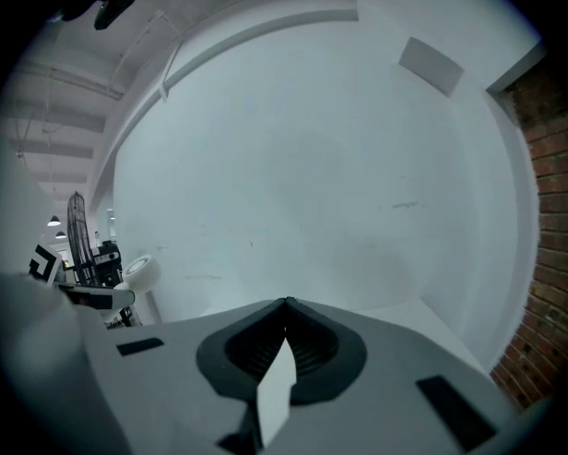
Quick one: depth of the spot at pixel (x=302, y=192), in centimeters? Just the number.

37.9

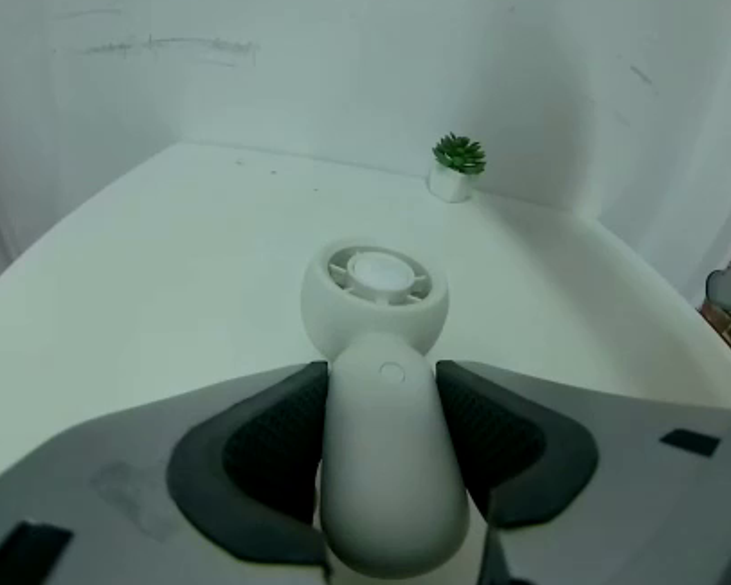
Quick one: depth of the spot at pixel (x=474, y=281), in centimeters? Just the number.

22.3

